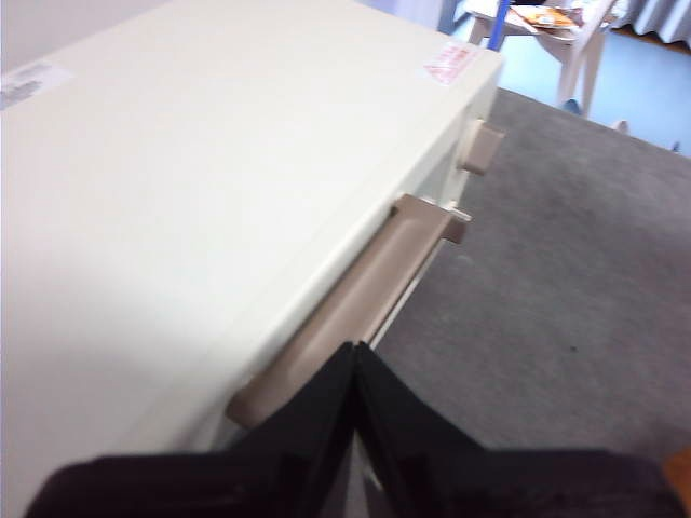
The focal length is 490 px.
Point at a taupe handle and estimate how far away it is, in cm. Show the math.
Position in the image: (361, 301)
Edge pixels: (323, 299), (370, 341)
Size in the image = sqrt((370 - 323)^2 + (341 - 299)^2) = 63 px
Physical size ≈ 2.5 cm
Distance = focal length * physical size / size in the image = 490 * 2.5 / 63 = 19.4 cm
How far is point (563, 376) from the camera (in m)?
0.397
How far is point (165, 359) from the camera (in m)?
0.157
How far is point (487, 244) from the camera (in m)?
0.488
